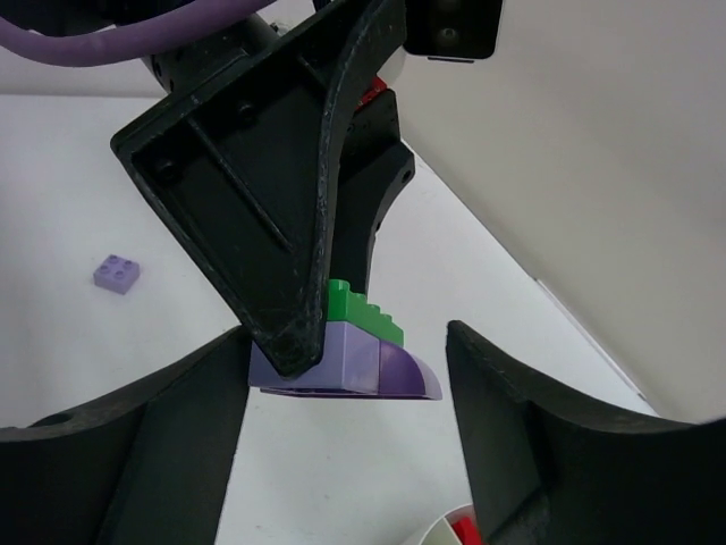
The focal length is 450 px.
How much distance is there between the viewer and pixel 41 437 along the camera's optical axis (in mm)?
60

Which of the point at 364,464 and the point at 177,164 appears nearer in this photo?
the point at 177,164

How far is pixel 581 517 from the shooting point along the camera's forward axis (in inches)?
2.40

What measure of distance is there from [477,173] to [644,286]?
0.331 metres

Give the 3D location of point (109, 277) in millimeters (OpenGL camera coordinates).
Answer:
(-259, -2, -451)

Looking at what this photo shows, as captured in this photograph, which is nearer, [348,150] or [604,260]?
[348,150]

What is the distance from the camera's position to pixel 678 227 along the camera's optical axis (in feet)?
1.827

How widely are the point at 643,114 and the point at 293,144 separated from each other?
0.589m

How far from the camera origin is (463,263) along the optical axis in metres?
0.683

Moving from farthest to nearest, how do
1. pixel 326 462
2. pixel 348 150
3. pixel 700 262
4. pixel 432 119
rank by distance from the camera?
1. pixel 432 119
2. pixel 700 262
3. pixel 326 462
4. pixel 348 150

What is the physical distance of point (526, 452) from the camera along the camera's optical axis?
0.074m

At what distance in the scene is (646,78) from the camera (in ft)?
1.808

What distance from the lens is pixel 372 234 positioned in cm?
21.7

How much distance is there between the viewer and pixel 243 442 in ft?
1.319

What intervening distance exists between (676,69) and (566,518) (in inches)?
25.01

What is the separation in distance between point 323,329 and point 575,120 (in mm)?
640

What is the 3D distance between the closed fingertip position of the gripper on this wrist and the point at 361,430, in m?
0.326

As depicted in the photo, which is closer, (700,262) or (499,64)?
(700,262)

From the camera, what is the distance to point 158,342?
44.0cm

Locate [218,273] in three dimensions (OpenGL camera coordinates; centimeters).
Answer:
(-4.2, 0.1, -12.8)

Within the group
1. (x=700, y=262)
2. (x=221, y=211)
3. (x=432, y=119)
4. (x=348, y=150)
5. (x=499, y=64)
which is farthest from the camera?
(x=432, y=119)

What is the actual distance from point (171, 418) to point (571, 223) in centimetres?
69.1

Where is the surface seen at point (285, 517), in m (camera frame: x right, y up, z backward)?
(-0.067, -0.201, -0.371)

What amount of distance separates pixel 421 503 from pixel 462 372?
1.140 ft

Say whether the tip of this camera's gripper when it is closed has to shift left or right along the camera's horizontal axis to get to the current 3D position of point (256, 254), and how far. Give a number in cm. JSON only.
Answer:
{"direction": "left", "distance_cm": 2.6}

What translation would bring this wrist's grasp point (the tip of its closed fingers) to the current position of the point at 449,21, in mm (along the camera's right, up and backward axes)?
(41, 126, -37)

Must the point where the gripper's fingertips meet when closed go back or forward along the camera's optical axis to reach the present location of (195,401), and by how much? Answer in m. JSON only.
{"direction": "back", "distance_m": 0.051}
